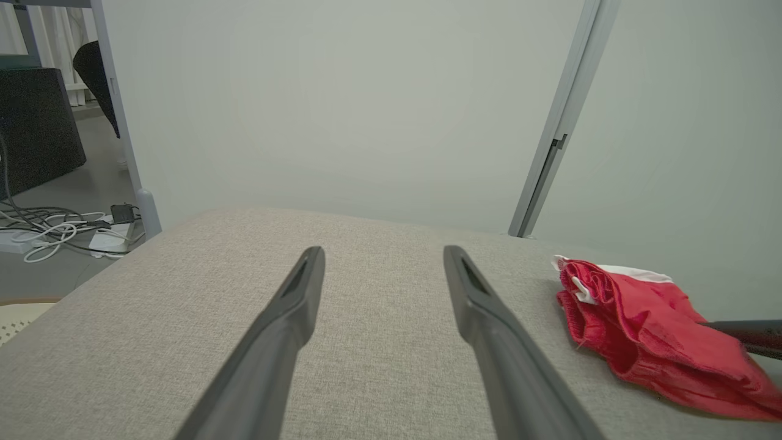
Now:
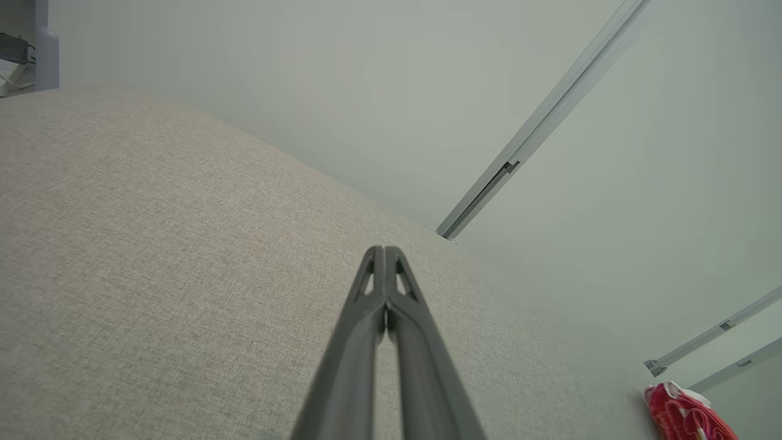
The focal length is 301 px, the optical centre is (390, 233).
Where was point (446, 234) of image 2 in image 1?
[520, 233]
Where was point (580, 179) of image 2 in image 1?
[641, 124]
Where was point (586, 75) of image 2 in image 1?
[597, 23]
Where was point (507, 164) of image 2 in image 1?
[554, 141]
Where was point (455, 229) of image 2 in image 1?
[528, 223]
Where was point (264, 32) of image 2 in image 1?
[295, 125]
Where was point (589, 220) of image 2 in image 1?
[674, 161]
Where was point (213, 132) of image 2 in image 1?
[282, 220]
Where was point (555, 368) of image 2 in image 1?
hidden
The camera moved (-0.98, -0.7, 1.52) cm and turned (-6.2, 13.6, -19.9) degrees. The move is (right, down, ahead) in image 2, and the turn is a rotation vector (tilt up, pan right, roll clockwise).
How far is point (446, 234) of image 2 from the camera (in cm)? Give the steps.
Match in image 1: (520, 233)
Lens distortion: small
With the camera's turn undone = (520, 233) rotated by (6.2, -13.6, 19.9) degrees = (441, 231)
Parallax in x = 441 - 446 = -5 px, too small to triangulate
Depth by eye ≈ 83.0 cm
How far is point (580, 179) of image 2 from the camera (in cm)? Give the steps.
Match in image 1: (641, 124)
Lens distortion: too large to triangulate
Depth by eye ≈ 72.3 cm
